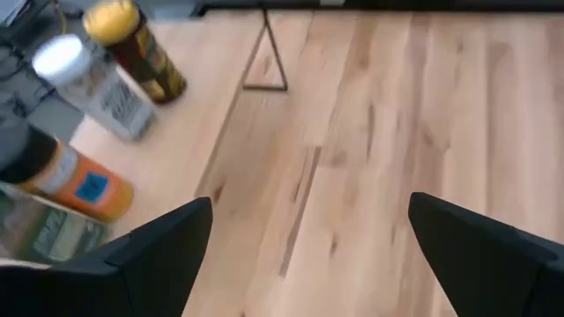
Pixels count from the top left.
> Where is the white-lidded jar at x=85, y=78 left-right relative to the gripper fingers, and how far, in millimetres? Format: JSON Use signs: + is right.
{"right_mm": -186}
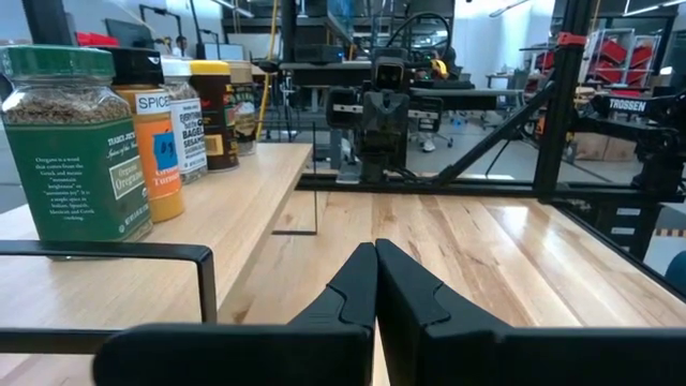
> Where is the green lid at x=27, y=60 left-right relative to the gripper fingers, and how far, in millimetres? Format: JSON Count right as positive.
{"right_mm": -152}
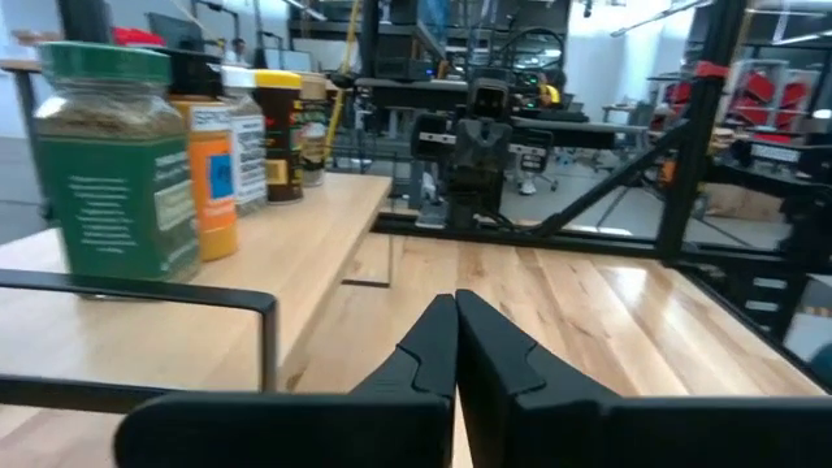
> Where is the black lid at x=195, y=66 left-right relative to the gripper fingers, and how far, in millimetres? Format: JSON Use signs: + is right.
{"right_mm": -121}
